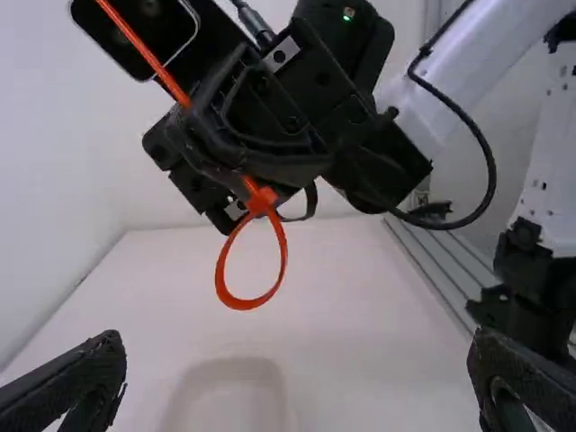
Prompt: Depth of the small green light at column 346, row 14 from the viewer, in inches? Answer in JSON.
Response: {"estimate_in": 8.7}

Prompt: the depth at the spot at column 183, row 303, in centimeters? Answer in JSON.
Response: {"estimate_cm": 62.1}

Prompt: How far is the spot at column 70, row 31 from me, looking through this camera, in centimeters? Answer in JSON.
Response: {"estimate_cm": 76.1}

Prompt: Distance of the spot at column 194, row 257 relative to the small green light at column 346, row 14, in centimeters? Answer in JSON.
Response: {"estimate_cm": 64.9}

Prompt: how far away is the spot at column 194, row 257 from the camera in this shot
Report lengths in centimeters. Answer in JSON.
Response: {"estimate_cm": 77.8}

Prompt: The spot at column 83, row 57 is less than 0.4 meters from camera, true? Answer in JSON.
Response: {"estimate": false}

